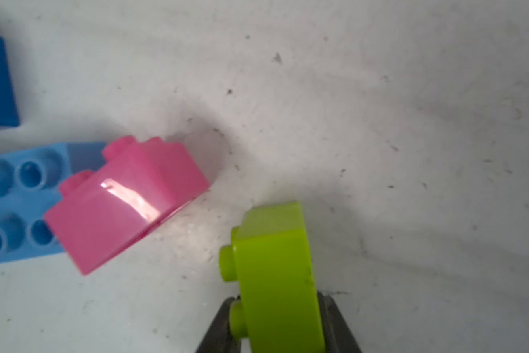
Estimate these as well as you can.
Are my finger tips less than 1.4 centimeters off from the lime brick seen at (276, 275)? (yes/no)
no
